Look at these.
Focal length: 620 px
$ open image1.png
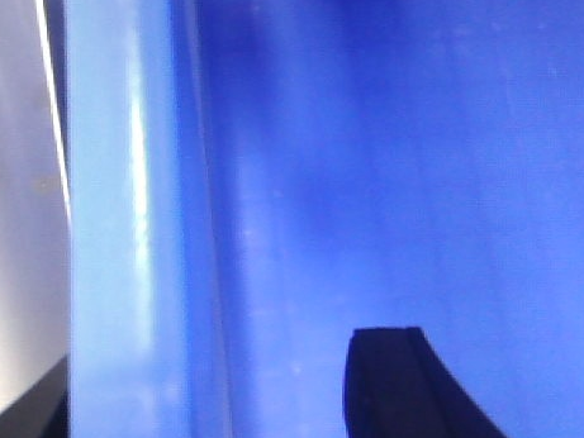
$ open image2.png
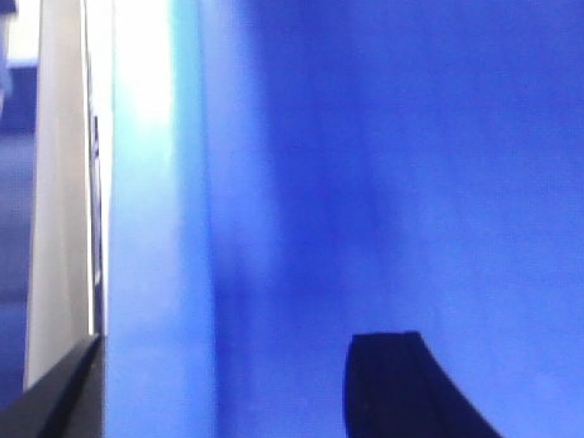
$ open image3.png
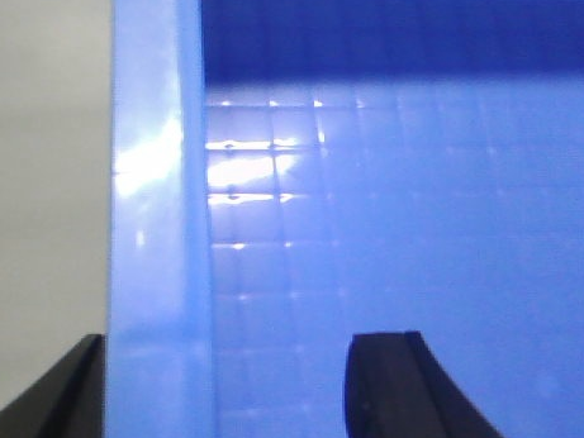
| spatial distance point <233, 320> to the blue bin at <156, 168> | 12.5 centimeters |
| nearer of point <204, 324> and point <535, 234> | point <204, 324> |
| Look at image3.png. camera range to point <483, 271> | 28.3 centimeters |
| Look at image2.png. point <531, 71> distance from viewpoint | 33.4 centimeters |
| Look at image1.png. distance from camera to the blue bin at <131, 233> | 8.6 centimeters |
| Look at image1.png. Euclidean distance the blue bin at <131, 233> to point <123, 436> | 2.6 centimeters |
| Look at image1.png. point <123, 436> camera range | 7.6 centimeters |
